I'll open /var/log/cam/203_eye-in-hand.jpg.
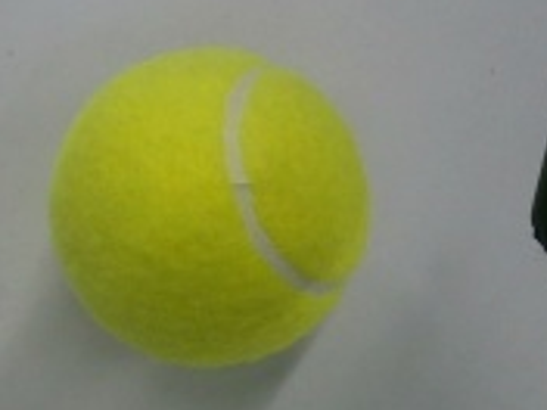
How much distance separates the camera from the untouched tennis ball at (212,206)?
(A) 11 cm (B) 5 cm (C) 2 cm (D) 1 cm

A

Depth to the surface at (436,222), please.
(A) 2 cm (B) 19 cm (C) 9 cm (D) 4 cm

B

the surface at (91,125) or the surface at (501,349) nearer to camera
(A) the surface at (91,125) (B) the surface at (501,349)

A

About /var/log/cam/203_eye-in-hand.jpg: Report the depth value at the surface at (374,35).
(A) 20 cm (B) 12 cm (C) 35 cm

A

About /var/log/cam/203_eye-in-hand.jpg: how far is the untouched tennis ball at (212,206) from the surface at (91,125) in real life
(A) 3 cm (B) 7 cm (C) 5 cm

A

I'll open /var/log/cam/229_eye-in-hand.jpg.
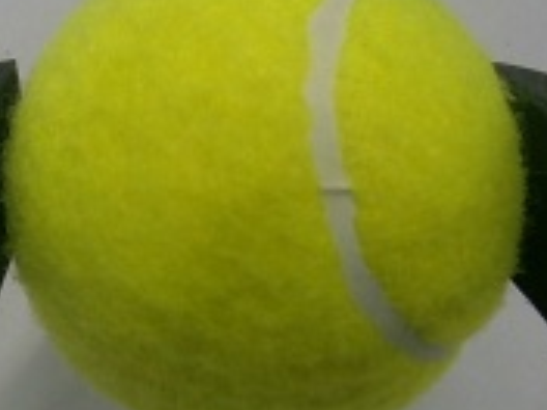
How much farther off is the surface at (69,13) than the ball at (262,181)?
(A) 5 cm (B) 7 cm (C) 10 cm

C

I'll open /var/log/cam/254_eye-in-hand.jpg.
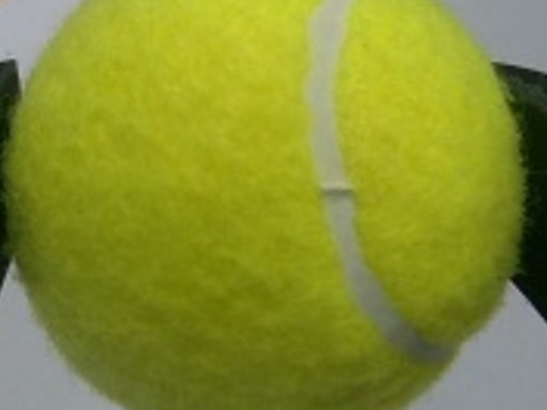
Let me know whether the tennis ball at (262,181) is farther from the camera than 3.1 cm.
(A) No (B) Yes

B

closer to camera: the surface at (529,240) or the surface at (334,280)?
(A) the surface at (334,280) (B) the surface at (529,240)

A

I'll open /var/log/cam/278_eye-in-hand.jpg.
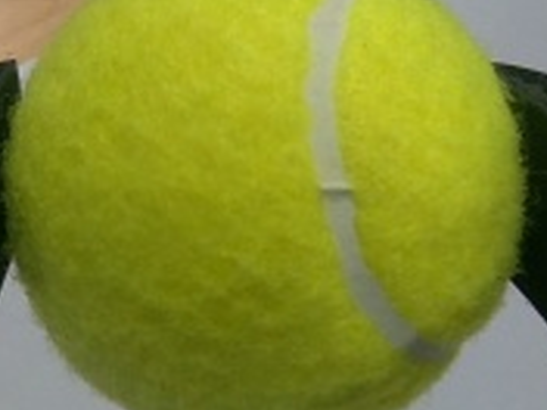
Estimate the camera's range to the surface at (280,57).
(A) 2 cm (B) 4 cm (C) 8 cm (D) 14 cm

C

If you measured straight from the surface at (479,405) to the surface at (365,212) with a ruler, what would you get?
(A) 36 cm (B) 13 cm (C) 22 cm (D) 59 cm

C

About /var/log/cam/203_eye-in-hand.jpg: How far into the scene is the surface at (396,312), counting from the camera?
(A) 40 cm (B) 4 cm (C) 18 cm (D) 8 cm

C

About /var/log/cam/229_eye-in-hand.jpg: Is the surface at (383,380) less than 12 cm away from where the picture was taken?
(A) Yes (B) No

A

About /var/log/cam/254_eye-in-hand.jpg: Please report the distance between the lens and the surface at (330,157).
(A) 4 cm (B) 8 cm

B

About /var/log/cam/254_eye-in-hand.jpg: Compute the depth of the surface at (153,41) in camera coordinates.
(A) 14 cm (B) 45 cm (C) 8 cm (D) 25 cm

C

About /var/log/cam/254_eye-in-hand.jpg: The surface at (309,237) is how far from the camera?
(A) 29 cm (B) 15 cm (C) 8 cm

C

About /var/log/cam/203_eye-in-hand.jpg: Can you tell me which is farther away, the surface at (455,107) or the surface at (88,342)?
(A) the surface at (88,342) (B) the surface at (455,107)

B

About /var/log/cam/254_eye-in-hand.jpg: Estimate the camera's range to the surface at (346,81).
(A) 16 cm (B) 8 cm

B

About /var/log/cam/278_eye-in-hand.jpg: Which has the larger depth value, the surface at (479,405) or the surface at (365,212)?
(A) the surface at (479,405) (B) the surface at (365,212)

A

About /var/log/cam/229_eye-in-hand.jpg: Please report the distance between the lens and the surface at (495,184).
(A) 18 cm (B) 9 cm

B

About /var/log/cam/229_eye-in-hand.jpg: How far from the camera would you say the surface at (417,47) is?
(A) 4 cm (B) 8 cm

B

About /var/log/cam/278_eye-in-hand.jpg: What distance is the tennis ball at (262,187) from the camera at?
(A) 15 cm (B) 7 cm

B

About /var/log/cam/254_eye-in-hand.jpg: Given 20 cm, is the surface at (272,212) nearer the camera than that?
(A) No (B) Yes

B

